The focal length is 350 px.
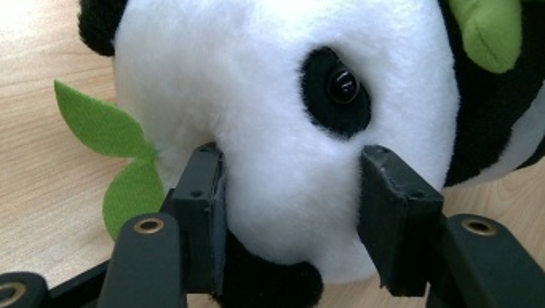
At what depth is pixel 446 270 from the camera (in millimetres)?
70

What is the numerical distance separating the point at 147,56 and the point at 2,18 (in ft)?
0.374

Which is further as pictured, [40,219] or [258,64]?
[40,219]

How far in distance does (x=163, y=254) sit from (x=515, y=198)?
27.8 cm

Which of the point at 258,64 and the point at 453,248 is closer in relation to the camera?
the point at 453,248

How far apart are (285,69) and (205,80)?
0.086ft

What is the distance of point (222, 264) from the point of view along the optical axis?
0.091 metres

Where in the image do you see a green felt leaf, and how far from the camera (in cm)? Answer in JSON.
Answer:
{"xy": [109, 133], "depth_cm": 12.8}

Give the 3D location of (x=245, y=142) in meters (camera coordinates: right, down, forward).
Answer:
(-0.009, -0.003, 0.109)

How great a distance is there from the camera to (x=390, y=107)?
0.113m

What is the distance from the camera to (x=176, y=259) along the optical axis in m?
0.060

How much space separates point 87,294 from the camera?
66 mm

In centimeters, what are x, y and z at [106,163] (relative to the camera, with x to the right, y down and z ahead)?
(-7.4, 0.4, 15.0)

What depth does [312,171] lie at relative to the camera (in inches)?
4.29

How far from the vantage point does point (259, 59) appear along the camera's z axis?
0.340 ft

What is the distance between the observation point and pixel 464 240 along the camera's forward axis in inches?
2.61

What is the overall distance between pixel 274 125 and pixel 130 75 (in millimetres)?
58

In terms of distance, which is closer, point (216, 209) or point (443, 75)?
point (216, 209)
